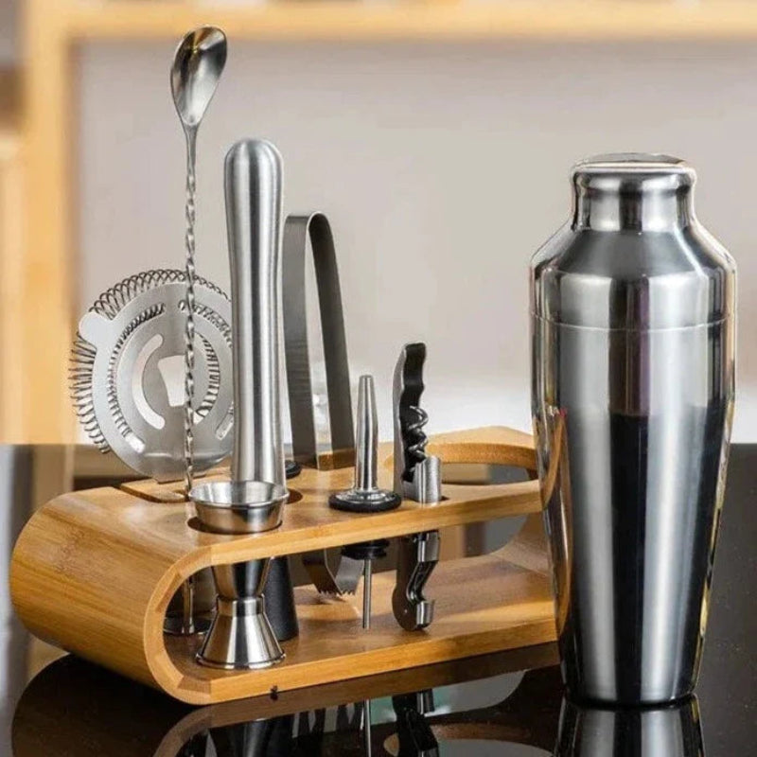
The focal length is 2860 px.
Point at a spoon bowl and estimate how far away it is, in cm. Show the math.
Location: (197, 73)
Edges: (184, 128), (208, 26)
Size in the image = √((208 − 184)² + (128 − 26)²) = 105 px
Real size ≈ 4.8 cm
Distance = focal length × real size ÷ size in the image = 2860 × 4.8 ÷ 105 = 130.7 cm
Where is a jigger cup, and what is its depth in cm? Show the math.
Location: (239, 579)
Edges: (239, 483), (241, 668)
Size in the image = √((241 − 239)² + (668 − 483)²) = 185 px
Real size ≈ 8.4 cm
Distance = focal length × real size ÷ size in the image = 2860 × 8.4 ÷ 185 = 129.9 cm
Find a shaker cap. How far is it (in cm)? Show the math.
Location: (633, 252)
Edges: (540, 250), (730, 255)
Size in the image = √((730 − 540)² + (255 − 250)²) = 190 px
Real size ≈ 8.2 cm
Distance = focal length × real size ÷ size in the image = 2860 × 8.2 ÷ 190 = 123.4 cm
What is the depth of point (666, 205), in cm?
124.0
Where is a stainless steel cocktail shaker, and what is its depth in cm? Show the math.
Location: (633, 423)
Edges: (629, 703), (633, 154)
Size in the image = √((633 − 629)² + (703 − 154)²) = 549 px
Real size ≈ 23.9 cm
Distance = focal length × real size ÷ size in the image = 2860 × 23.9 ÷ 549 = 124.5 cm
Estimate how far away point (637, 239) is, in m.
1.234
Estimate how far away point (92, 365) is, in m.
1.366
